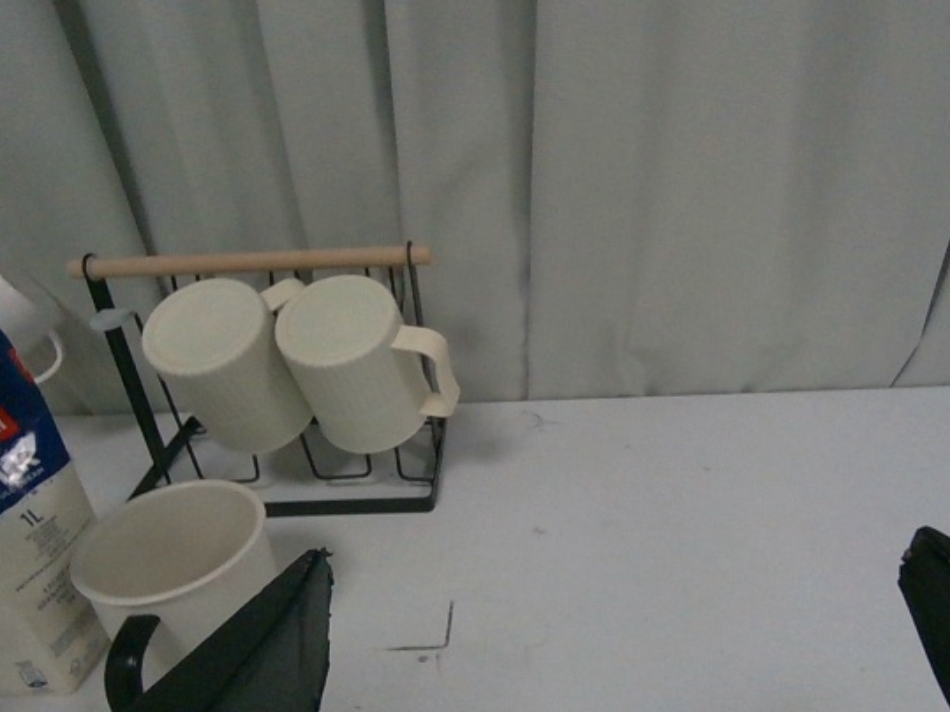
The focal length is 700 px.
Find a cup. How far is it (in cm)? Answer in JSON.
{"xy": [207, 335], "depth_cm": 41.0}
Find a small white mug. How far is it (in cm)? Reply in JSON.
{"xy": [351, 353], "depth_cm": 40.5}
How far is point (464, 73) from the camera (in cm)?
45.6
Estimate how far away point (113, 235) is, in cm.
52.1
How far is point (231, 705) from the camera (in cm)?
7.2
